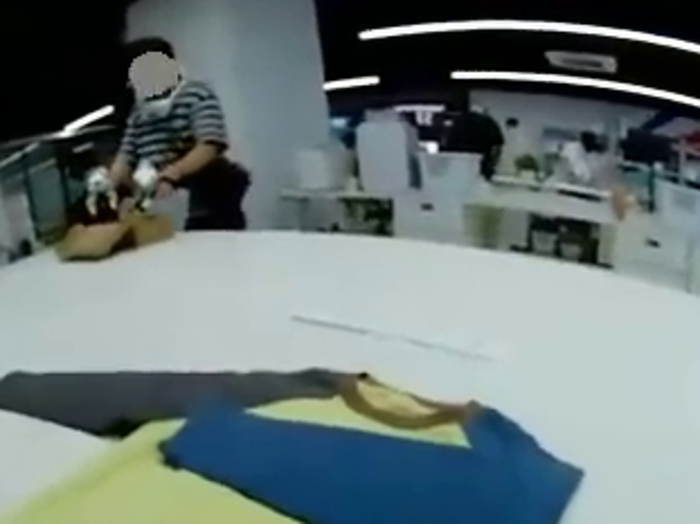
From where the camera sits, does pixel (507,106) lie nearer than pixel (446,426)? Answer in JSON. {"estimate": false}
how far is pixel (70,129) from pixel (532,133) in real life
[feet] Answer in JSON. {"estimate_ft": 19}
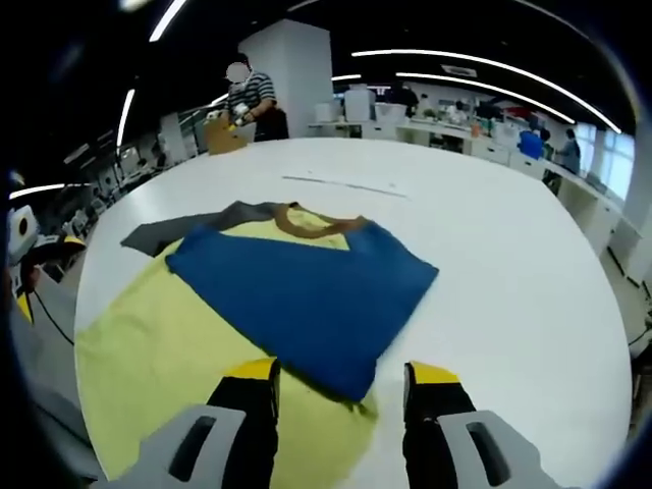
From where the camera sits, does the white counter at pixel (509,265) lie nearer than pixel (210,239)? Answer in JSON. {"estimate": true}
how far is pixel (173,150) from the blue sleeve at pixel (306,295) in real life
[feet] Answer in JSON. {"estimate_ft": 18}
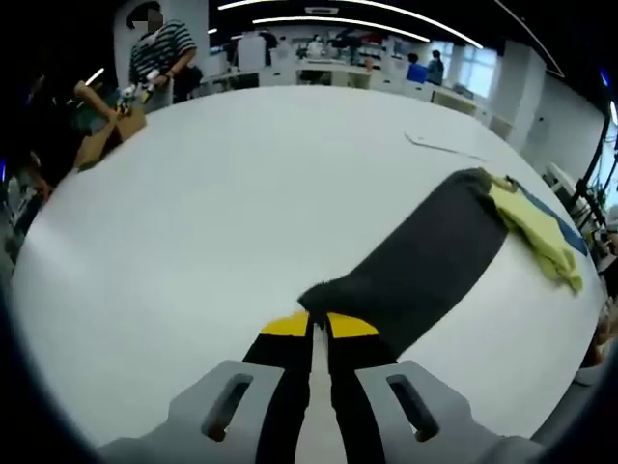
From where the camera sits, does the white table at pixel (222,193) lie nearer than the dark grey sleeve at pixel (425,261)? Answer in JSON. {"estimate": false}
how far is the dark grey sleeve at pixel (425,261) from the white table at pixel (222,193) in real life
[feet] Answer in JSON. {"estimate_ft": 1}
